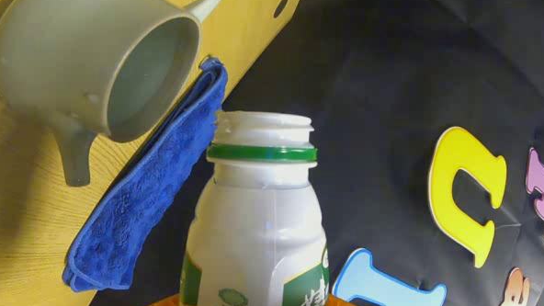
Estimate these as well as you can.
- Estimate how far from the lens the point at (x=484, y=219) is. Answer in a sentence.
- I'd say 21.7 in.
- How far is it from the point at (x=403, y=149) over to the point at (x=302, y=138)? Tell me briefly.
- Estimated: 20.9 in.
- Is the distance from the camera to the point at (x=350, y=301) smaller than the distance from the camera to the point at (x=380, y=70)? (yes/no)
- Yes
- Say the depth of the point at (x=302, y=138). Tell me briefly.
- Close to 3.9 in.
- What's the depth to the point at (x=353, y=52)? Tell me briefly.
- Somewhere near 25.0 in.
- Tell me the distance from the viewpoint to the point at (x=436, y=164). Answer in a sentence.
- It's about 22.1 in away.
